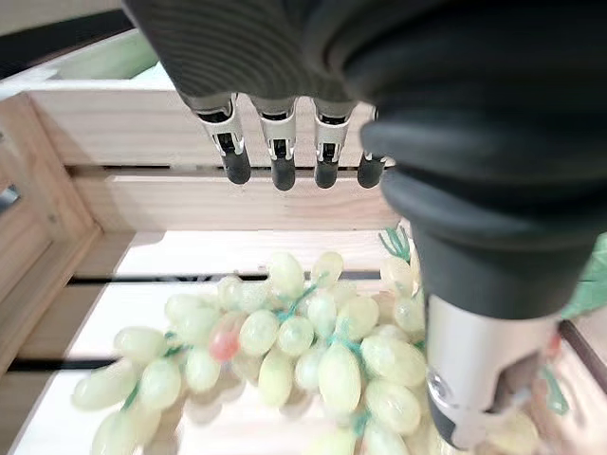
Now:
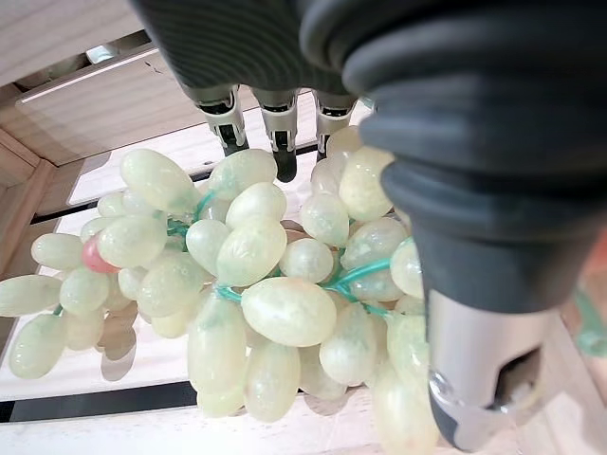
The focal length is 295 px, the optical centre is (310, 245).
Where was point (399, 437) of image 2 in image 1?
out of view
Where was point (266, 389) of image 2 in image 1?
out of view
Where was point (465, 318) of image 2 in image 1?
on the gripper
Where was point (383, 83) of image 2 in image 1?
on the gripper
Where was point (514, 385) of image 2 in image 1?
on the gripper
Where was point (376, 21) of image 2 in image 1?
on the gripper
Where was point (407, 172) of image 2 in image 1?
on the gripper
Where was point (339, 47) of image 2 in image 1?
on the gripper
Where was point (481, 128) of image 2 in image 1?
on the gripper
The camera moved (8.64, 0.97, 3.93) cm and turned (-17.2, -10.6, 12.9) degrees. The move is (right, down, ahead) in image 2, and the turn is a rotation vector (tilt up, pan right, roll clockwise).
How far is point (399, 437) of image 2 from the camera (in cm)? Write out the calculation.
In image 1: out of view, so can't triangulate
Estimated depth ≈ 10.1 cm
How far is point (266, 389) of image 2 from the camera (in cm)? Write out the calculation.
In image 1: out of view, so can't triangulate
Estimated depth ≈ 11.6 cm
